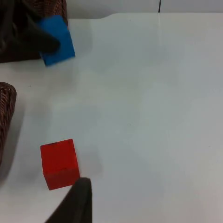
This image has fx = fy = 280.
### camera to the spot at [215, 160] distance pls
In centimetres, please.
roughly 44.4cm

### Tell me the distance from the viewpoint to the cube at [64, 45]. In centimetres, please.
roughly 41.2cm

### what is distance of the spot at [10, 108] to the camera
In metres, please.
roughly 0.442m

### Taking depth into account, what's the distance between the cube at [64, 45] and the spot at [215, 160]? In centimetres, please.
roughly 28.8cm

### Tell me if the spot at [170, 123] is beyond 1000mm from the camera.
no

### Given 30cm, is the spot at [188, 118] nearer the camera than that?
no

